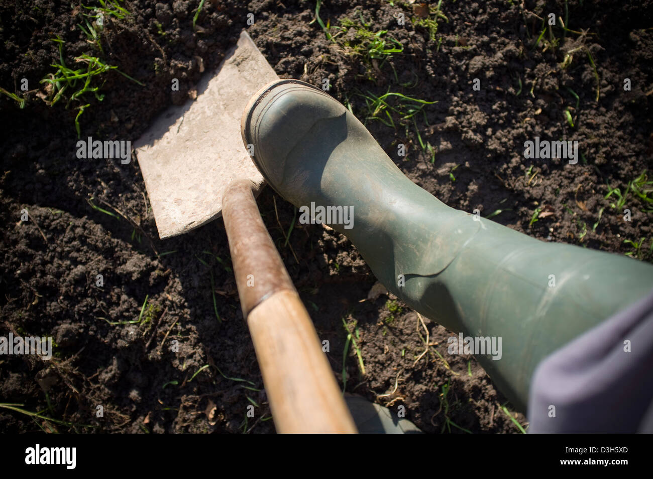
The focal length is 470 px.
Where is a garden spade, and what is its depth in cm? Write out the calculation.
Location: (229, 187)
Endpoints: (200, 85), (314, 432)
Apparent size = √((314 − 200)² + (432 − 85)²) = 365 px
Real size ≈ 36.0 cm
Depth = focal length × real size ÷ apparent size = 470 × 36.0 ÷ 365 = 46.4 cm
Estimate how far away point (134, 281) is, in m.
0.498
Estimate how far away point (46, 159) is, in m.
0.510
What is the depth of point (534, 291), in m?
0.303
